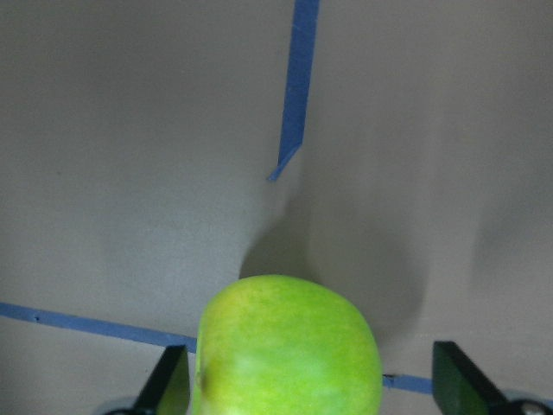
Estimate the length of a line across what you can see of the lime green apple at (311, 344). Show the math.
Physical span ≈ 8.1 cm
Endpoints: (198, 344), (375, 344)
Apparent span = 375 - 198 = 177 px
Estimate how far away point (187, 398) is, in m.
0.143
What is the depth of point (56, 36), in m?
0.178
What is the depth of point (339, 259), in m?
0.192
